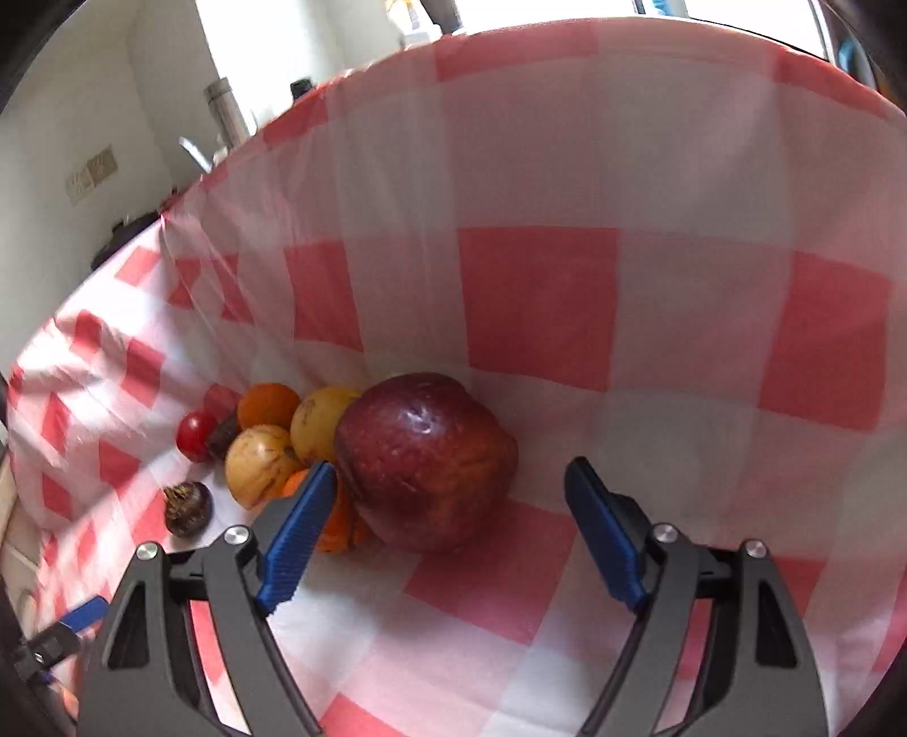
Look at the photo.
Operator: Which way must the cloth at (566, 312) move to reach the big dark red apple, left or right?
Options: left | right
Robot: left
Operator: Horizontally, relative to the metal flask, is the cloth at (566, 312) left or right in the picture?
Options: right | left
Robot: right
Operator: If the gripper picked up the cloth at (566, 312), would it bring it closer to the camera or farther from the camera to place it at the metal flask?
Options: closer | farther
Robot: farther
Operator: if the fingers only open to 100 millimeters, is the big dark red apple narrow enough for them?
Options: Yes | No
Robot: Yes
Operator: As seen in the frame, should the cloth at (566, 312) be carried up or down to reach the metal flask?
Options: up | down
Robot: up
